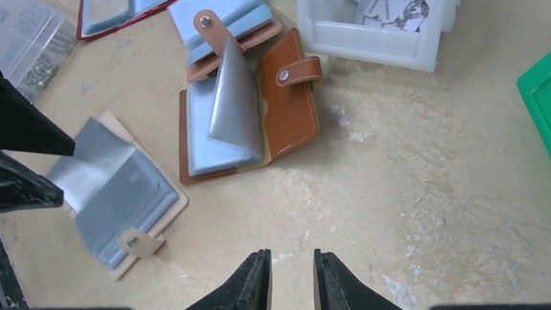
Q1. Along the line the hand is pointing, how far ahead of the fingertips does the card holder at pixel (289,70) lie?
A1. 8.7 in or so.

